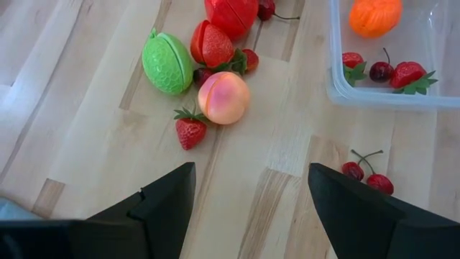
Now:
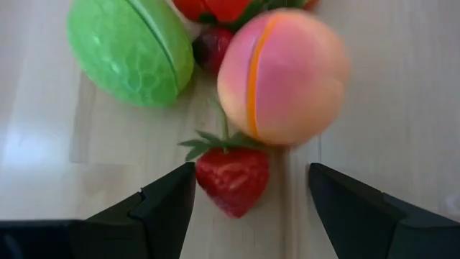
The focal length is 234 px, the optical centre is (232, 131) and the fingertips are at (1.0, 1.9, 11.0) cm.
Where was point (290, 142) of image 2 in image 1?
[221, 123]
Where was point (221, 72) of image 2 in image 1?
[201, 88]
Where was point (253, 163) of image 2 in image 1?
[201, 126]
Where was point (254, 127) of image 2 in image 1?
[207, 114]
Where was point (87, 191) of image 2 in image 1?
[124, 123]
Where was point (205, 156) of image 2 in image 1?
[183, 118]
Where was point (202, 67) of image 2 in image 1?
[195, 83]
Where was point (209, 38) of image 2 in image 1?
[201, 72]
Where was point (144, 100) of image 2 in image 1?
[167, 90]
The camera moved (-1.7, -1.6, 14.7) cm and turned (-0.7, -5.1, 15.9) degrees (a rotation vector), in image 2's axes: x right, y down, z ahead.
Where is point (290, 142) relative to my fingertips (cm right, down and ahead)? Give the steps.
In image 1: (221, 123)
Lens distortion: small
Corrected for the turn = (221, 123) rotated by (0.7, 5.1, -15.9) degrees = (239, 121)
Parallax in x = 239 − 290 = -51 px
Pixels from centre = 239 − 232 = 7 px
Depth = (focal length × move right − pixels from centre × move ahead) ÷ parallax = (234 × (-1.7) − 7 × 14.7) ÷ (-51) = (-397.8 − 102.9) ÷ (-51) = -500.7 ÷ (-51) = 9.8 cm
Right of the camera = (x − centre x) × depth ÷ focal length = (290 − 232) × 9.8 ÷ 234 = 2.4 cm
Down from the camera = (y − centre y) × depth ÷ focal length = (142 − 131) × 9.8 ÷ 234 = 0.5 cm
From the fingertips = (right, down, depth) − fingertips = (2.4, 0.5, 9.8) − (1.0, 1.9, 11.0) = (1.4, -1.4, -1.2) cm
Between the fingers? maybe
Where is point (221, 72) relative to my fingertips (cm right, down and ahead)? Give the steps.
In image 1: (201, 88)
Lens distortion: small, but the parallax is too slight for a reliable depth
Depth by eye ≈ 9.6 cm
Right of the camera = (x − centre x) × depth ÷ focal length = (221 − 232) × 9.6 ÷ 234 = -0.5 cm
Down from the camera = (y − centre y) × depth ÷ focal length = (72 − 131) × 9.6 ÷ 234 = -2.4 cm
From the fingertips = (right, down, depth) − fingertips = (-0.5, -2.4, 9.6) − (1.0, 1.9, 11.0) = (-1.5, -4.3, -1.4) cm
Between the fingers? no
